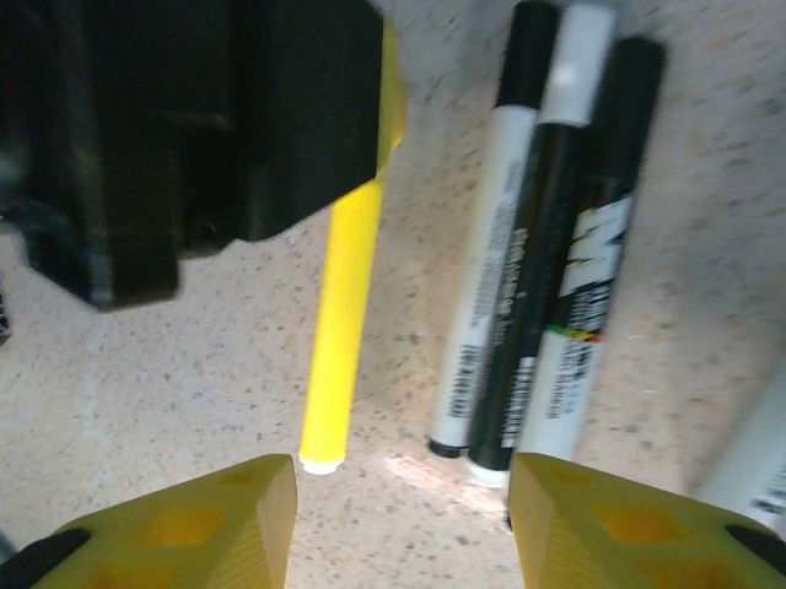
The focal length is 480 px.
Depth estimate for the yellow highlighter located at [356, 214], please.

6 inches

If the gripper were to line up with the black marker located at [538, 248], would it shift left or right?

Right

Right or left: which way to slide the gripper toward the yellow highlighter located at [356, 214]?

Left

As seen by the hand camera, should the hand move up or down to line up on the black marker located at [538, 248]?

Up

How far into the scene is the black marker located at [538, 248], counting from the camera?

6 inches

Up or down, in the image from the gripper's camera, to point the fingers at the yellow highlighter located at [356, 214]?

Up

